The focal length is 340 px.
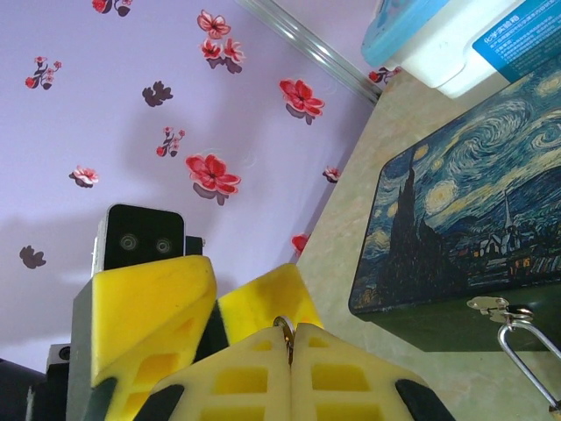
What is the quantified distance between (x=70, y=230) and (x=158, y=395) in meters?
0.65

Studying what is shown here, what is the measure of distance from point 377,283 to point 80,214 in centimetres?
55.5

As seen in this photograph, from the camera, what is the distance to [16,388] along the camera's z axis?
0.17m

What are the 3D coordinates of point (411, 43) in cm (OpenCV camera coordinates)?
(10.8, -14.1, 28.5)

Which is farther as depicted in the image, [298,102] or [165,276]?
[298,102]

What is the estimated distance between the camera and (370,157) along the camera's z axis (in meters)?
0.63

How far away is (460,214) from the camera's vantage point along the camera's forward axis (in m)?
0.24

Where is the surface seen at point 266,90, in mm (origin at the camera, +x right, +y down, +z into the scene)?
(-36, -267, 758)

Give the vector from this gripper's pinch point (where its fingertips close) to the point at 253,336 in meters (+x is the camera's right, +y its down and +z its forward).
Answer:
(-0.009, -0.005, -0.008)

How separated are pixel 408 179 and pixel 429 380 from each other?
0.18 meters

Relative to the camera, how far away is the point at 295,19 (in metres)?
0.76

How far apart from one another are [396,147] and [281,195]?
27.5 centimetres

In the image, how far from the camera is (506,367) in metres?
0.24

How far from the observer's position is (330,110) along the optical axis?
0.81 metres

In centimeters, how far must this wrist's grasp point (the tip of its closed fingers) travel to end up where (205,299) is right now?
2.6

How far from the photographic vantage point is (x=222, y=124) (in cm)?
71.7

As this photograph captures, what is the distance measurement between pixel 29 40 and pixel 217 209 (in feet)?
1.47

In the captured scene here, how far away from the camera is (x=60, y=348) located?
0.471 feet

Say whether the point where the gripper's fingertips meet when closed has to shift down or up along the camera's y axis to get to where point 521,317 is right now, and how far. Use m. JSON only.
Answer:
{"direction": "down", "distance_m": 0.024}

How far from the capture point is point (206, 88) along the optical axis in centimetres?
71.0

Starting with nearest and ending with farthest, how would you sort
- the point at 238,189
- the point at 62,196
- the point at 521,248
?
the point at 521,248 → the point at 62,196 → the point at 238,189

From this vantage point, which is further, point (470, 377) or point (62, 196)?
point (62, 196)

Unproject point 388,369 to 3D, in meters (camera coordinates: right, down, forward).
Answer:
(0.021, 0.032, 0.067)

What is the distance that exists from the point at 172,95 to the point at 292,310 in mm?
668

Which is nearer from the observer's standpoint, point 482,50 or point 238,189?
point 482,50

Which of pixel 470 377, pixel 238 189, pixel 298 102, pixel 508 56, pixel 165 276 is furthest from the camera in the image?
pixel 298 102

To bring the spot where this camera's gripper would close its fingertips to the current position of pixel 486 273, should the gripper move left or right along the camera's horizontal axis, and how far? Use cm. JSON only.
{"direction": "right", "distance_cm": 11.6}
